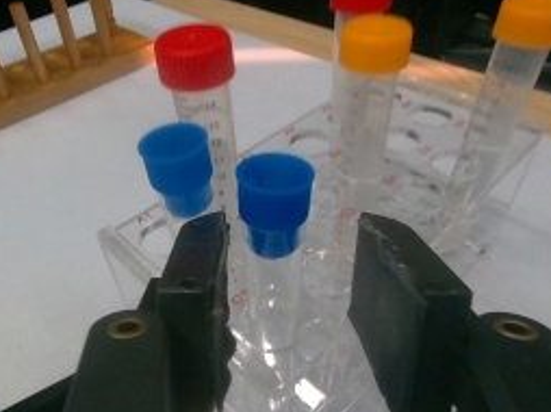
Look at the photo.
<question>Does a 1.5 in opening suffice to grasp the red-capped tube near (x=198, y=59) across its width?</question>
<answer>yes</answer>
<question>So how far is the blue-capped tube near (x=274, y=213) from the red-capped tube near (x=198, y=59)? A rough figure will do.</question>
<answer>It's about 2 in.</answer>
